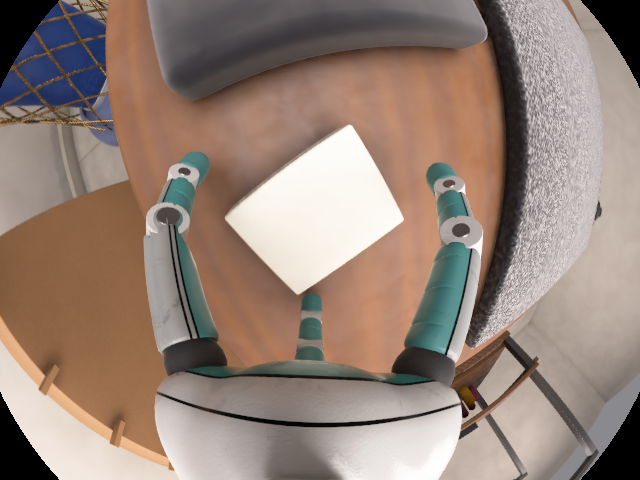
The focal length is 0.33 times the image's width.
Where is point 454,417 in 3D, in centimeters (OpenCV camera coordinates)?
(3.0, 3.9, 2.9)

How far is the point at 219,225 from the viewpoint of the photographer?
0.513ft

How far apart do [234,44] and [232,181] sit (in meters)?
0.096

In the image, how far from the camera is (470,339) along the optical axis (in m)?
0.283

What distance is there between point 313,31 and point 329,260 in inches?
5.89

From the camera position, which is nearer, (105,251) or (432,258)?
(432,258)

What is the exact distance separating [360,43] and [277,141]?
9.5 centimetres

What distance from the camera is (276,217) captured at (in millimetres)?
132

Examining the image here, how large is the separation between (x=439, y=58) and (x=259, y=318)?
31.3 centimetres

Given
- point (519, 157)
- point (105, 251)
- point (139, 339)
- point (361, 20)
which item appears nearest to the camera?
point (361, 20)

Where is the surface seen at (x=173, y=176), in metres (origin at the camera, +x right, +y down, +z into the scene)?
(-0.067, -0.029, 0.079)

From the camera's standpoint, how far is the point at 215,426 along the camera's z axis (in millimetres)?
21

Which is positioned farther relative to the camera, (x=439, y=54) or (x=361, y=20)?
(x=439, y=54)

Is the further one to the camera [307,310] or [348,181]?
[307,310]

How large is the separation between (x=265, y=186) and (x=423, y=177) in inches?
5.41

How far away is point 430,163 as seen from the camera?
16.7cm

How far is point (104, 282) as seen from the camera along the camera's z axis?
0.279m

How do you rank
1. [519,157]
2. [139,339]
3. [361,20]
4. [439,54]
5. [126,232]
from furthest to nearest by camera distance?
[126,232] > [139,339] > [519,157] > [439,54] > [361,20]

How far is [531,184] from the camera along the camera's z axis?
0.527 feet

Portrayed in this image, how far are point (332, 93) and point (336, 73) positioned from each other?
0.70 inches

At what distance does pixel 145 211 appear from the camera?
137 millimetres

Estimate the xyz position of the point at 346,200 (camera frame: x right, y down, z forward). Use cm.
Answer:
(1.7, -2.6, 13.6)

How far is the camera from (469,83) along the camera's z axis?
139 millimetres
